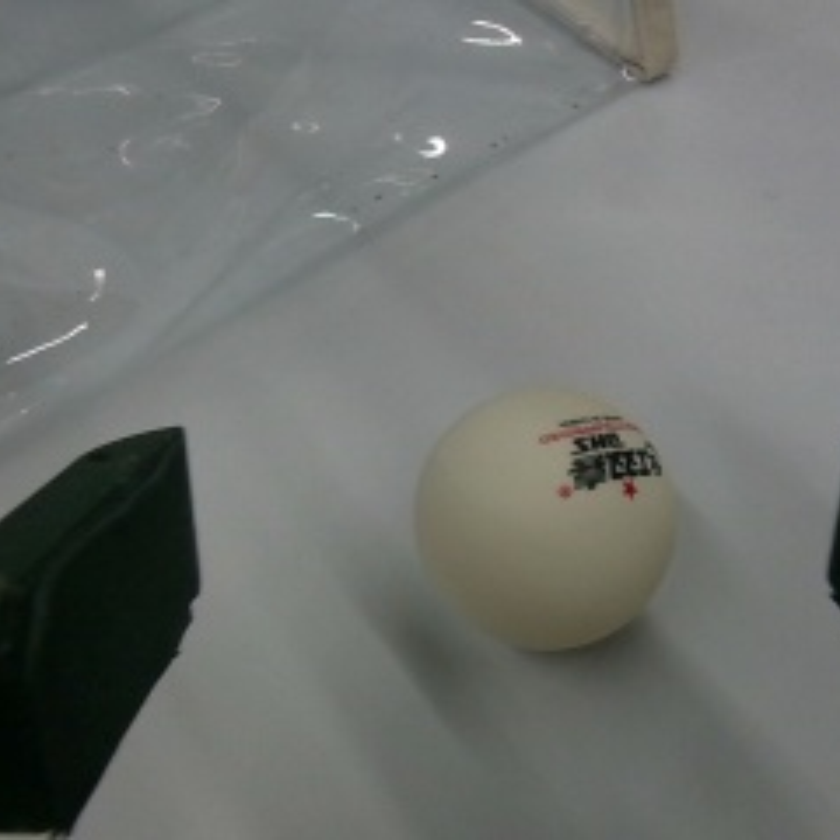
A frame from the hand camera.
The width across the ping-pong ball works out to 37 millimetres.
